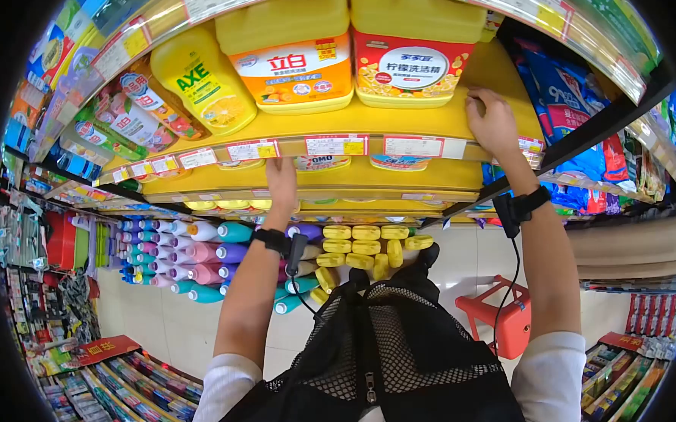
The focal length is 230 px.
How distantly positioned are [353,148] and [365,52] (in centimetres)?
14.6

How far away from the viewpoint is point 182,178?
1.975 ft

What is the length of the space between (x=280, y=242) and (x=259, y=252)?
0.055m

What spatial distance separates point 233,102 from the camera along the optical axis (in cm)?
29.0

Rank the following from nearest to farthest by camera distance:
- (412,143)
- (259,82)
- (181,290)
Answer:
(259,82) → (412,143) → (181,290)

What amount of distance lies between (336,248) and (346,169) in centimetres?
63.3

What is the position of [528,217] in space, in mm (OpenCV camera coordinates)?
(254, 6, 234)

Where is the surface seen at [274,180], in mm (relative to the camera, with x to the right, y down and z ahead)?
(-117, -56, 416)

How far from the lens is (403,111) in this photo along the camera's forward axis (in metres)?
0.316

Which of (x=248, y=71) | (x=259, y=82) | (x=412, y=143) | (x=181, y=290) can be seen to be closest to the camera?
(x=248, y=71)

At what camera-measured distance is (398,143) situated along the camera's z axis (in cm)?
32.5

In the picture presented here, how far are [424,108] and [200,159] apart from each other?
0.386 meters

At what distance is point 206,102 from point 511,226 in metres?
0.484

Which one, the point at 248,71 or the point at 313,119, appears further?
the point at 313,119

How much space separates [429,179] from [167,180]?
0.786 m

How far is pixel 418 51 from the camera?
200 mm

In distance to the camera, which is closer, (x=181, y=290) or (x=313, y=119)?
(x=313, y=119)

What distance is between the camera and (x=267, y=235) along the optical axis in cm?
38.0

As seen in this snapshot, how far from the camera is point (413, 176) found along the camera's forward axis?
57.9 cm

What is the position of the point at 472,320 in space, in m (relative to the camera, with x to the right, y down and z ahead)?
(0.768, 0.626, 1.063)

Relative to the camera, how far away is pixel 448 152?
32.1cm

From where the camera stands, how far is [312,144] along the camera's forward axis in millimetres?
337

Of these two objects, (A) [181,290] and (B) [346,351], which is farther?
(A) [181,290]
